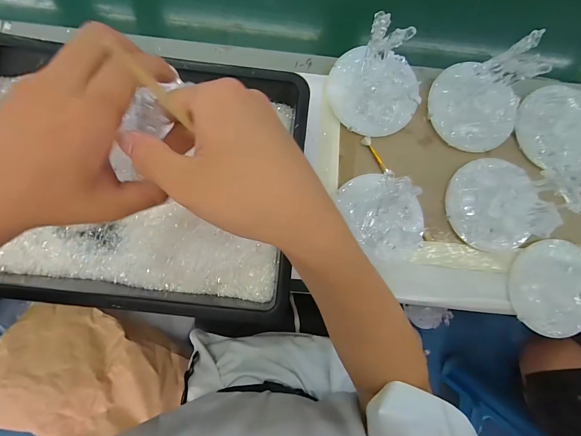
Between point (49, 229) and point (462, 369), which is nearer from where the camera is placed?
point (49, 229)

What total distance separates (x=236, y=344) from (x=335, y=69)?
0.448 m

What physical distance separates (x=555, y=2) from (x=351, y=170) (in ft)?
2.799

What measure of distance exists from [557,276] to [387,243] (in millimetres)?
228

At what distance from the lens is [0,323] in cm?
71.4

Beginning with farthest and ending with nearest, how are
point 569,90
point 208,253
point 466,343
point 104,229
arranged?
point 466,343 > point 569,90 > point 104,229 > point 208,253

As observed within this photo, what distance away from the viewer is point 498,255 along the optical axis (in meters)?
0.416

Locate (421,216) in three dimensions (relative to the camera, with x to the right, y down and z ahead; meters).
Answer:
(0.180, -0.002, 0.414)

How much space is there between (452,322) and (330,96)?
3.207 ft

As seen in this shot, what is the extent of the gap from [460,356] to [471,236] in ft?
2.830

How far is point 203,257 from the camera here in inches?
13.98

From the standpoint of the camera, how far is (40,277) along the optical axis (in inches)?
14.11

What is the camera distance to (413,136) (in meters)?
0.433

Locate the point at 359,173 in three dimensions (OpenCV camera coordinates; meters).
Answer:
(0.097, -0.063, 0.422)

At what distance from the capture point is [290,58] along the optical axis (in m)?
0.441

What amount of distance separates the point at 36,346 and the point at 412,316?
3.697ft

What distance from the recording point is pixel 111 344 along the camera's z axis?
0.777m

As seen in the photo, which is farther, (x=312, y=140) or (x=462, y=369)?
(x=462, y=369)

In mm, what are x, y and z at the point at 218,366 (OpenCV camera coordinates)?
(-115, 236, 479)

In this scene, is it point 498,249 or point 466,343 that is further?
point 466,343

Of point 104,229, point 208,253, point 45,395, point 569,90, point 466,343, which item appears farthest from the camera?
point 466,343

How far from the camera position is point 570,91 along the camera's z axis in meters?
0.430

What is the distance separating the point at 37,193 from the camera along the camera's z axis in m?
0.176
